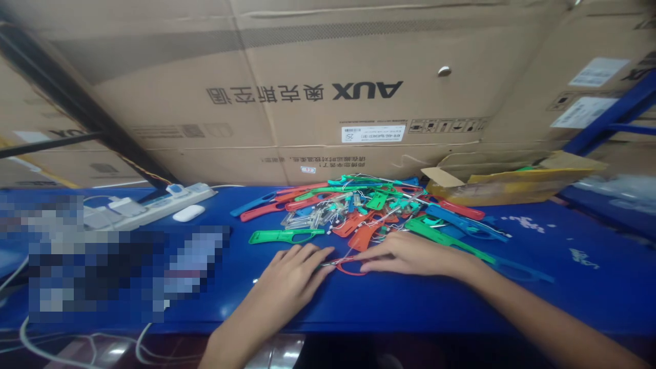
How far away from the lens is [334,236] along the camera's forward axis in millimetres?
345

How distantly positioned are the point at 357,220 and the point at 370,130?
0.273 metres

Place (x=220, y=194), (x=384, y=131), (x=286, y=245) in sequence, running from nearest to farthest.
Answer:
(x=286, y=245)
(x=384, y=131)
(x=220, y=194)

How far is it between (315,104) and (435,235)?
42.8 cm

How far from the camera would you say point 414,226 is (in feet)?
1.134

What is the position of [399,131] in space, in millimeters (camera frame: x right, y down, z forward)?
(154, -162, 382)

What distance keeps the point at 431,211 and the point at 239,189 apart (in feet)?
1.814

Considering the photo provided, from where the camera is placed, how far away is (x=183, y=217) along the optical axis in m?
0.401

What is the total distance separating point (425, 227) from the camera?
34.4 centimetres

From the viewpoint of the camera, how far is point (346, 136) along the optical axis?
0.394 m

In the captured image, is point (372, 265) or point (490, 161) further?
point (490, 161)

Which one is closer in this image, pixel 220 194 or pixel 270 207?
pixel 270 207

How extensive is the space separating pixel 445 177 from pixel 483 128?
6.69 inches

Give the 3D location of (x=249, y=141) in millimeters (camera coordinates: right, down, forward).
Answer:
(-213, -145, 415)

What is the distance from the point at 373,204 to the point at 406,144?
21.4cm

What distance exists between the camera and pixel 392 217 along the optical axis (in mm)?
387

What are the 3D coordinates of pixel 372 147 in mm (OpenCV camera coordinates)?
(99, -124, 419)

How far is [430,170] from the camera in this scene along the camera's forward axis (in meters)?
0.412

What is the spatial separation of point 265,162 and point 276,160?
33mm

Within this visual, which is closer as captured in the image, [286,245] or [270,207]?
[286,245]

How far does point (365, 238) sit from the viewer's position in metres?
0.322

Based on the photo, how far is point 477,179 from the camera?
0.340m

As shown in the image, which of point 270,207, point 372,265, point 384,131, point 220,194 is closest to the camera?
point 372,265
